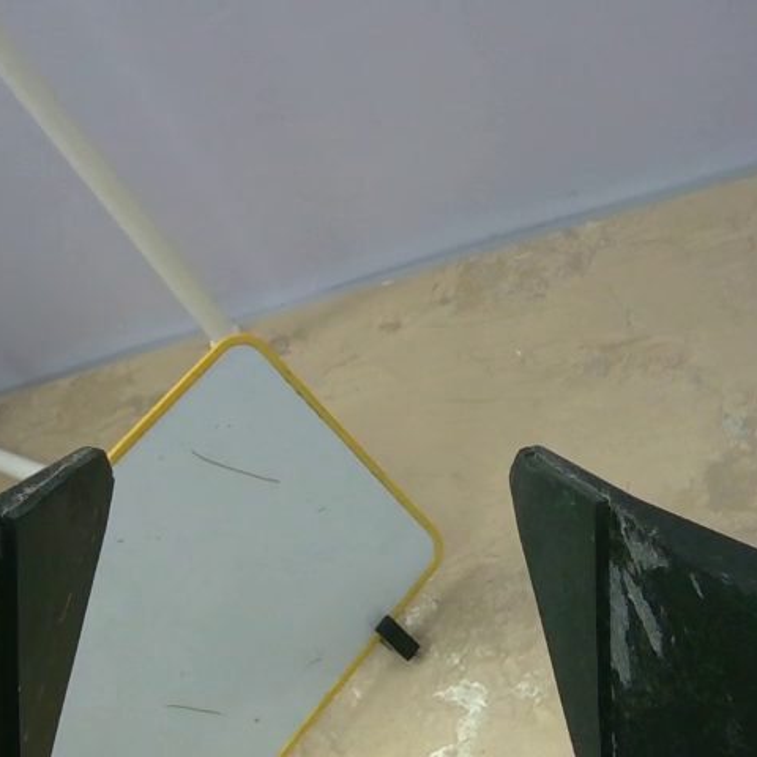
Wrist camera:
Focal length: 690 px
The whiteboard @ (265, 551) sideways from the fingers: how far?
2.9 centimetres left or so.

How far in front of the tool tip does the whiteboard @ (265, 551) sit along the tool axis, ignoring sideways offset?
12.5 centimetres.

